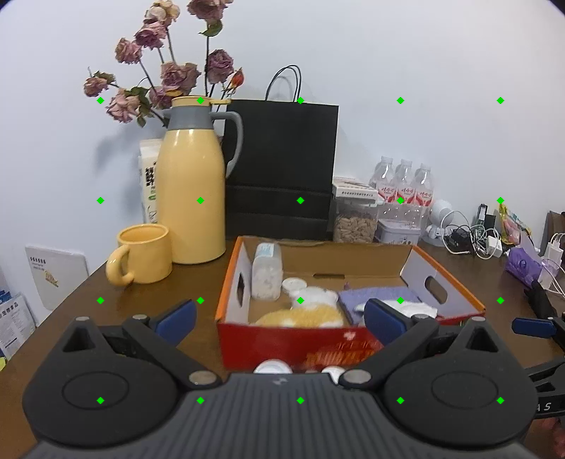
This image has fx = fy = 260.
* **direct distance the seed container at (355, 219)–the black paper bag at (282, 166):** 20.5 cm
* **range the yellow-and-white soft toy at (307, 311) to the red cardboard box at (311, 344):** 4.4 cm
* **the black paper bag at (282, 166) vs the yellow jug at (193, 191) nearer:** The yellow jug
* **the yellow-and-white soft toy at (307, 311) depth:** 28.0 cm
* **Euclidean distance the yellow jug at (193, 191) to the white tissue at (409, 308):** 39.6 cm
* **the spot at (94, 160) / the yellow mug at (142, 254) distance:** 53.4 cm
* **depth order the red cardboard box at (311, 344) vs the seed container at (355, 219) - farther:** The seed container
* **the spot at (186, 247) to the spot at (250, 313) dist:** 19.2 cm
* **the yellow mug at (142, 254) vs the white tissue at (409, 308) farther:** The yellow mug
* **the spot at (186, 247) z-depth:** 46.7 cm
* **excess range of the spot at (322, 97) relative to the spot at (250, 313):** 25.8 cm
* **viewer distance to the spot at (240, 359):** 25.0 cm
